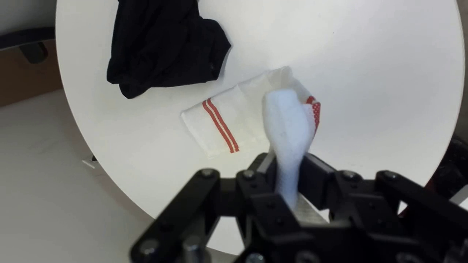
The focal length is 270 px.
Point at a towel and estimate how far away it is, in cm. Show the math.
Location: (223, 121)
Edge pixels: (242, 82), (260, 144)
Span in pixels = sqrt((260 - 242)^2 + (144 - 82)^2) = 65 px
True span ≈ 14.4 cm
Distance = focal length * true span / span in pixels = 270 * 14.4 / 65 = 59.8 cm
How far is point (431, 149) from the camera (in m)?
0.485
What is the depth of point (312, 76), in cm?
50.6
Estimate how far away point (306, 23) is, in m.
0.475
